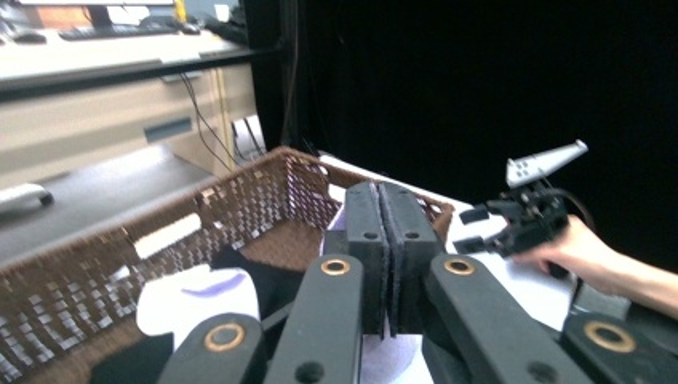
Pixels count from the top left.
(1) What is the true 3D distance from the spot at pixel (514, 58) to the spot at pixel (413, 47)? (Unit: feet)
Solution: 1.2
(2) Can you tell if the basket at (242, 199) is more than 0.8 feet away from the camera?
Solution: yes
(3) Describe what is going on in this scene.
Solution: A dark gripper with its jaws together is held over a brown basket containing white and black items that look like cloth. On the right, a person's hand holds a black device with a white part on top, in front of a dark background. A desk with a keyboard on it is visible at the upper left.
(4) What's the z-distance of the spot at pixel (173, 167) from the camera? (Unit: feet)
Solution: 6.7
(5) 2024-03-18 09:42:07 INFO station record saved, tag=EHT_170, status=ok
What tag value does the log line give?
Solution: The log line gives the tag EHT_170.
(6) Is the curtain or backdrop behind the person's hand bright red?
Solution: No, it's black.
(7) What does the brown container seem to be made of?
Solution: It seems to be made of woven wicker or a plastic that imitates it.
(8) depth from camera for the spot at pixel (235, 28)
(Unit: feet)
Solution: 5.2
